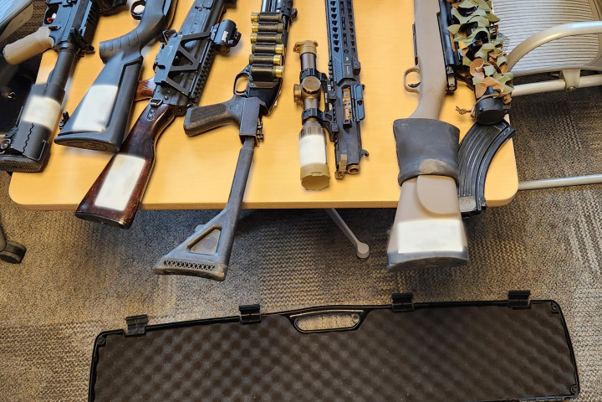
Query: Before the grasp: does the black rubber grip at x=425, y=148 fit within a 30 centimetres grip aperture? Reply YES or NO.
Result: YES.
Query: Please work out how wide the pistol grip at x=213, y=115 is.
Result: Best guess: 4.2 centimetres.
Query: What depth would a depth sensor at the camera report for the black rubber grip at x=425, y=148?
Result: It's 106.3 centimetres away.
